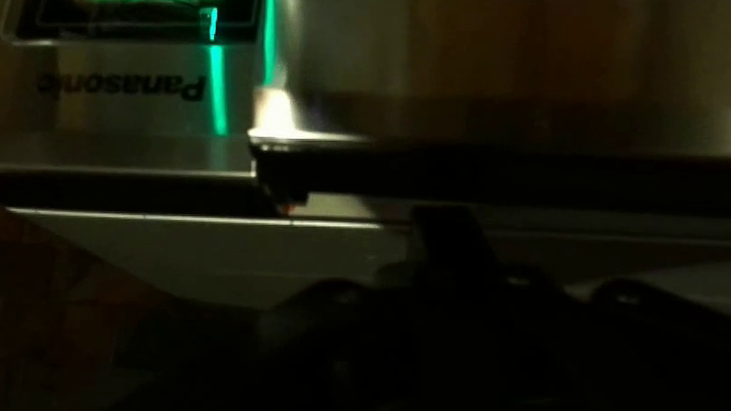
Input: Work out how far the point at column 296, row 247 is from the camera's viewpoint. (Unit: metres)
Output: About 0.211 metres.
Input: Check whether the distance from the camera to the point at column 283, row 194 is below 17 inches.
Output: yes
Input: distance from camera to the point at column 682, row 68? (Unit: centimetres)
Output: It's 13.6 centimetres away.
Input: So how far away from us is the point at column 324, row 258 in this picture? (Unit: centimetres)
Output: Somewhere near 22.4 centimetres.
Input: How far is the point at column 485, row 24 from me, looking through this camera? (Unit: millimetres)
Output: Close to 138 millimetres.
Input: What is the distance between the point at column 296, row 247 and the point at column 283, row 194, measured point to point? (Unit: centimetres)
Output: About 4.5 centimetres, straight-line.
